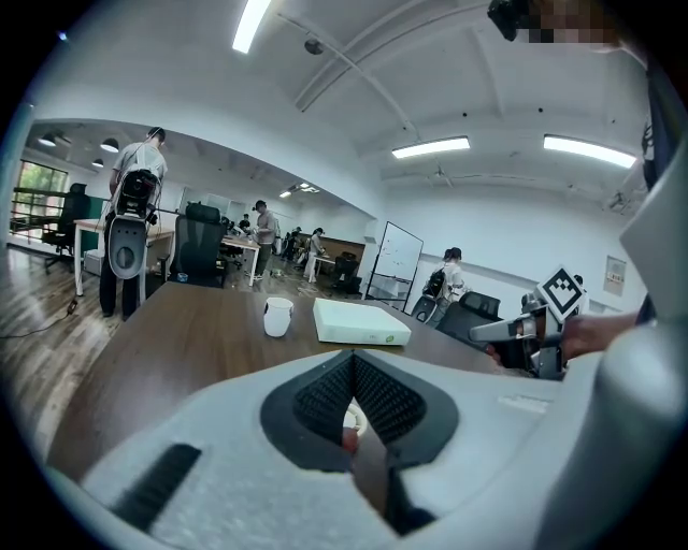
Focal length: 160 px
1. Check whether the spot at (411, 266) lies at a greater depth than the spot at (412, 148). Return a boolean.
True
2. Give the depth of the spot at (417, 177) relative to the camera. Report lengths in m. No need to be exact.
3.1 m.
3. Can you see whether the spot at (332, 346) or the spot at (211, 345) is farther from the camera?
The spot at (332, 346).
4. Depth estimate for the spot at (415, 144), please. Report lengths in m. No need to be exact.
1.9 m.
5. need distance the spot at (211, 345) to the spot at (463, 250)
Report lengths in m. No need to be exact.
3.5 m.
6. How far into the scene is the spot at (463, 250), counting from the camera in m? No need to be exact.
2.7 m.
7. In three-dimensional space, how far apart are the spot at (417, 177) and the spot at (412, 148) in m? No need to be exact.
1.2 m.
